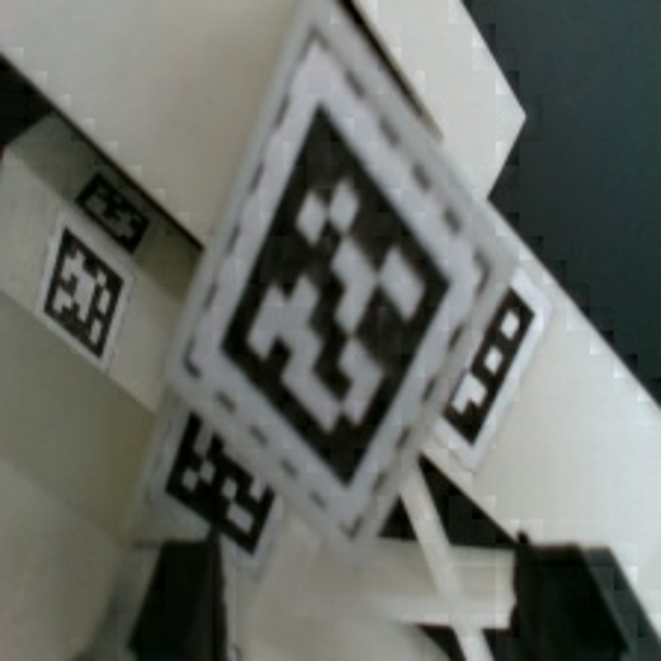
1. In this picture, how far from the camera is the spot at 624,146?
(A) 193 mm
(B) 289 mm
(A) 193 mm
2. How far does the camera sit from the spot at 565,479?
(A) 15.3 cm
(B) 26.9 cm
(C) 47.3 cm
(A) 15.3 cm
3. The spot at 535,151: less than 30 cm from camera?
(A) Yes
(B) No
(A) Yes
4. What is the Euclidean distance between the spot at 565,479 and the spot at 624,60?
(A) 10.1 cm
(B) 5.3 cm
(A) 10.1 cm
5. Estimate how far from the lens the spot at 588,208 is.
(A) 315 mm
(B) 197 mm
(B) 197 mm
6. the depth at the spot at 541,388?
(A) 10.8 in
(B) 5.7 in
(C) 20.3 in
(B) 5.7 in
